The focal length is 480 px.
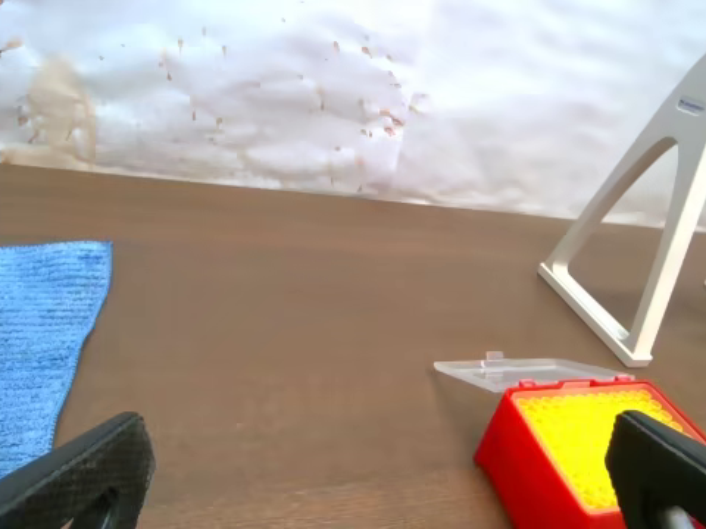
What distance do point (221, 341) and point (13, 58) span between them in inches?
14.80

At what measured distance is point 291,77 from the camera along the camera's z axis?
0.555 metres

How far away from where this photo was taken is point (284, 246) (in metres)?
0.491

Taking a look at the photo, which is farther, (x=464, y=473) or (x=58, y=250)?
(x=58, y=250)

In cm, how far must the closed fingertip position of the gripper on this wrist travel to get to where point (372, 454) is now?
21.6

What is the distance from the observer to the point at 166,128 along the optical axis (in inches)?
21.51

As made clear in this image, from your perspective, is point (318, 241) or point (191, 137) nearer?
point (318, 241)

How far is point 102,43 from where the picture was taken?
0.492m

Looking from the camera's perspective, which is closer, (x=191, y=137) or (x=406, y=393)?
(x=406, y=393)

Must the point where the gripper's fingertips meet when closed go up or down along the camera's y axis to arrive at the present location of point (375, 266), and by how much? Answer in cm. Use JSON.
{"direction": "up", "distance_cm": 3.4}

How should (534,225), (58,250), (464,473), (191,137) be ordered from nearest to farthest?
(464,473) < (58,250) < (191,137) < (534,225)

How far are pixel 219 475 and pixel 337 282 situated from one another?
8.80 inches

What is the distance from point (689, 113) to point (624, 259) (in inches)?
12.08

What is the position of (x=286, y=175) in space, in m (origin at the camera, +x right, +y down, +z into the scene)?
(-0.084, -0.113, 0.609)

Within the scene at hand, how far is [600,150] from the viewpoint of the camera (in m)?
0.720

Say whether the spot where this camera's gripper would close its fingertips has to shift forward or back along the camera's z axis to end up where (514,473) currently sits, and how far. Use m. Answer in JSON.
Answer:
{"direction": "forward", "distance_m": 0.180}

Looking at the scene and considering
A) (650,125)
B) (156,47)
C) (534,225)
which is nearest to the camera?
(650,125)

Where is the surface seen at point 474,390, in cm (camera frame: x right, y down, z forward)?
(9.5, 9.8, 36.7)

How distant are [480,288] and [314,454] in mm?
285

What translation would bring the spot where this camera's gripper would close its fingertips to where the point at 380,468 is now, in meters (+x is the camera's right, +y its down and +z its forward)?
(0.014, 0.088, 0.193)

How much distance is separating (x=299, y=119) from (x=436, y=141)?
0.187 meters

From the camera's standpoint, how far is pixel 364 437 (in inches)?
12.07

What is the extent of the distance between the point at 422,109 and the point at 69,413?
509 mm

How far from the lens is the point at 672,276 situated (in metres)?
0.425

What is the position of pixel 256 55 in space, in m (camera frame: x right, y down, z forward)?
(-0.107, -0.234, 0.535)

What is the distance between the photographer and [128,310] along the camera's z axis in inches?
14.20

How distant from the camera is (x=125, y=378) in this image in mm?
306
